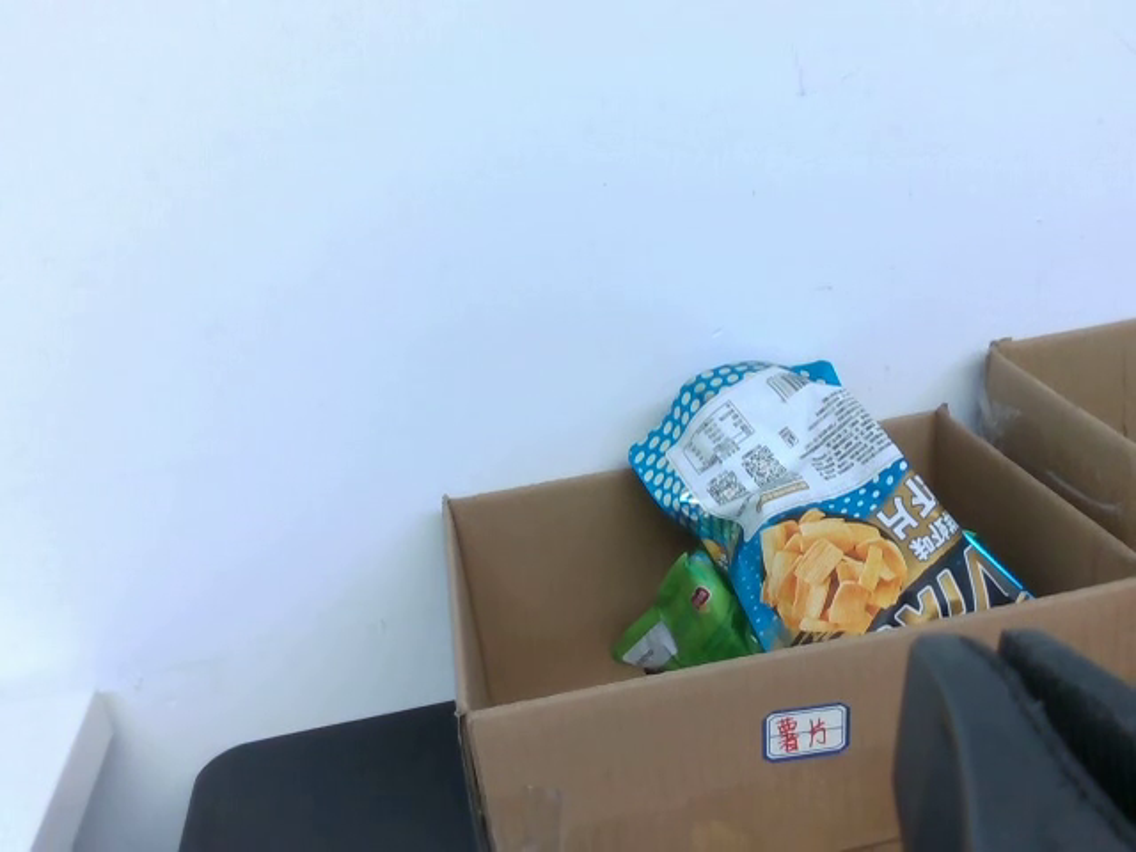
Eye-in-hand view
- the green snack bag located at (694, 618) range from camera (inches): 23.0
